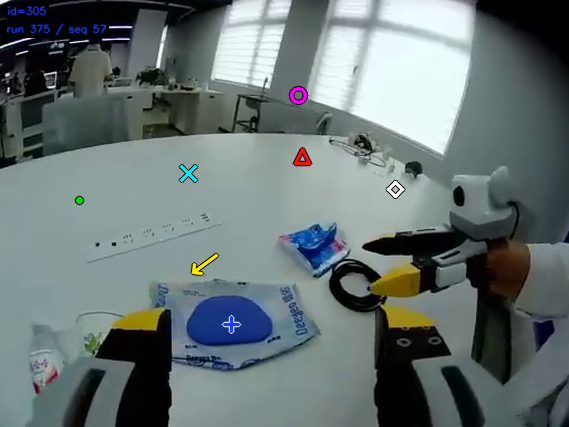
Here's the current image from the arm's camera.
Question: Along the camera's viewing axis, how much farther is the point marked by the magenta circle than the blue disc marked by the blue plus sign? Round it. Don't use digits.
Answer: Two hundred forty-two centimetres

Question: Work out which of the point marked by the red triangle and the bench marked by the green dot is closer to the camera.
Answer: The bench marked by the green dot

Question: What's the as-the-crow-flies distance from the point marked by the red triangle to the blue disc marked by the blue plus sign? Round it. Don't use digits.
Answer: Eighty-six centimetres

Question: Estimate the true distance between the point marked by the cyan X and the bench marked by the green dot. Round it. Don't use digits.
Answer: Thirty-two centimetres

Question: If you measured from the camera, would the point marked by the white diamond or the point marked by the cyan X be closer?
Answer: The point marked by the cyan X

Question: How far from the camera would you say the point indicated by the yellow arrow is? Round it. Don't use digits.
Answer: Thirty-four centimetres

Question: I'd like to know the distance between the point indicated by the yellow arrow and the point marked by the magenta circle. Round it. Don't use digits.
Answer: Two hundred eighty-five centimetres

